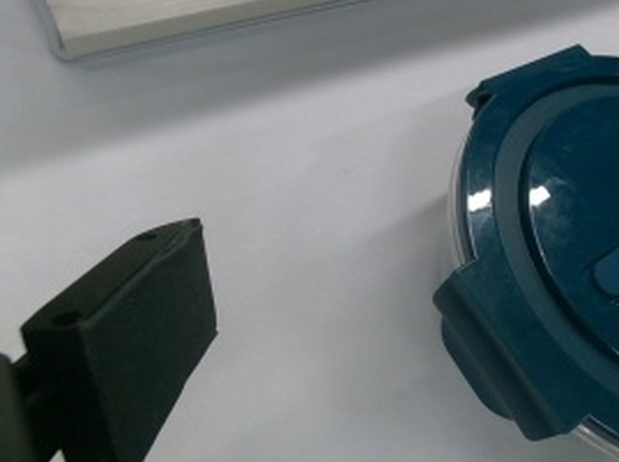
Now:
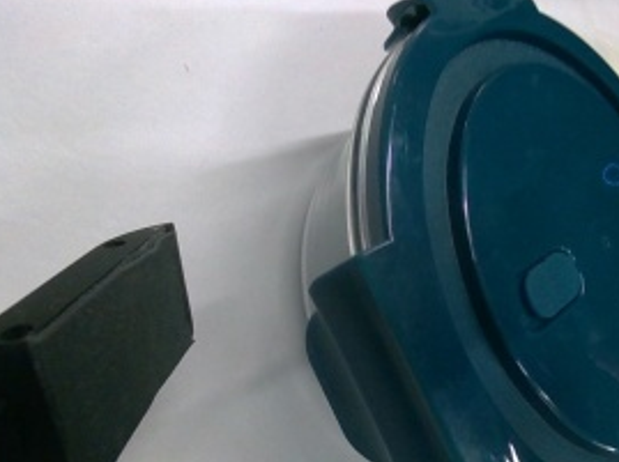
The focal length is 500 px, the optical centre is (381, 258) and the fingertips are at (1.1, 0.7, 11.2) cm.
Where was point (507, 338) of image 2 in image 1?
[581, 313]
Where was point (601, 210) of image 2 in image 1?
out of view
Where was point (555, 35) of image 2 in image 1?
[610, 69]
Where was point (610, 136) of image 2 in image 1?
out of view
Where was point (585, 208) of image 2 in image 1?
out of view
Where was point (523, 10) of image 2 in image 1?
[576, 61]
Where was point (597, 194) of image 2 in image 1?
out of view
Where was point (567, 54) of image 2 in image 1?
out of view
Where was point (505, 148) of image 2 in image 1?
[567, 173]
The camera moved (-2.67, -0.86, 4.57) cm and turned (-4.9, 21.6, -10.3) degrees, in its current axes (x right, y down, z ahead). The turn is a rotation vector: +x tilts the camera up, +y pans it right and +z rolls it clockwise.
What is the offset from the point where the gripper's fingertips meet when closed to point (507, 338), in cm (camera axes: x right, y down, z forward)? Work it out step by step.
In image 1: (581, 313)
Lens distortion: small
With the camera's turn undone = (581, 313) rotated by (4.9, -21.6, 10.3) degrees = (375, 283)
Parallax in x = 375 - 507 = -132 px
Pixels from centre = 375 - 381 = -6 px
Depth = (focal length * move right - pixels from centre * move ahead) / parallax = (500 * (-2.67) - (-6) * 4.57) / (-132) = (-1335 - (-27.42)) / (-132) = -1307.58 / (-132) = 9.9 cm
Right of the camera = (x - centre x) * depth / focal length = (507 - 381) * 9.9 / 500 = 2.5 cm
Down from the camera = (y - centre y) * depth / focal length = (338 - 258) * 9.9 / 500 = 1.6 cm
From the fingertips = (right, down, depth) - fingertips = (2.5, 1.6, 9.9) - (1.1, 0.7, 11.2) = (1.4, 0.9, -1.3) cm
Between the fingers? yes
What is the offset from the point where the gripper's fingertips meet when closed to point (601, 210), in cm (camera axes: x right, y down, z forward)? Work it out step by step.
In image 1: out of view, so can't triangulate
Estimated depth ~ 13.7 cm
Right of the camera = (x - centre x) * depth / focal length = (601 - 381) * 13.7 / 500 = 6.0 cm
Down from the camera = (y - centre y) * depth / focal length = (210 - 258) * 13.7 / 500 = -1.3 cm
From the fingertips = (right, down, depth) - fingertips = (6.0, -1.3, 13.7) - (1.1, 0.7, 11.2) = (4.9, -2.0, 2.5) cm
Between the fingers? no
